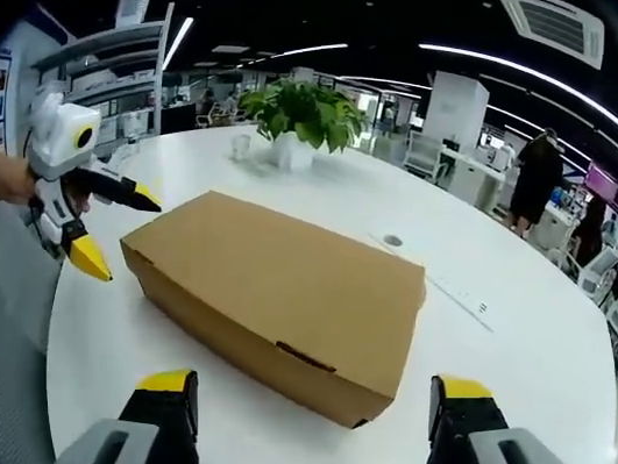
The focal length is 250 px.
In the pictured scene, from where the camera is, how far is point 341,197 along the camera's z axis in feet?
2.056

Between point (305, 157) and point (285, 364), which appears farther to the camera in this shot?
point (305, 157)

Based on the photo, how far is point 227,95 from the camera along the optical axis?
5.785 metres

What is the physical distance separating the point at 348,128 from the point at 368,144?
4.767m

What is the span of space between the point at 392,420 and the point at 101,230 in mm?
576

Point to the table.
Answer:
(537, 356)

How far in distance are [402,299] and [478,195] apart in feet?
10.131

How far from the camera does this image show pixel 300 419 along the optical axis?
0.170 m

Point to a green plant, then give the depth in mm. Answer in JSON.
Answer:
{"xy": [300, 111], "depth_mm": 633}

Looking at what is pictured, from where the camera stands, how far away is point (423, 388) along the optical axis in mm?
202

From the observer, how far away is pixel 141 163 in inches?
30.56

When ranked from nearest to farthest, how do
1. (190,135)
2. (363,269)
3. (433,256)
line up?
(363,269), (433,256), (190,135)

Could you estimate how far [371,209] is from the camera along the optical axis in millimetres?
581

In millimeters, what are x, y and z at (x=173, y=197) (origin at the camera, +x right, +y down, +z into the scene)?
(-321, -91, 524)

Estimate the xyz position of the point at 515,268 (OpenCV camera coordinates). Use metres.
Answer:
(0.523, 0.073, 0.460)

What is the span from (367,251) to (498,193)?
3057 millimetres

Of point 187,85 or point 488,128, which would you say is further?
point 187,85

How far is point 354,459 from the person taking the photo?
0.450ft

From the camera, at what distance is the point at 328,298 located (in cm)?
18.3
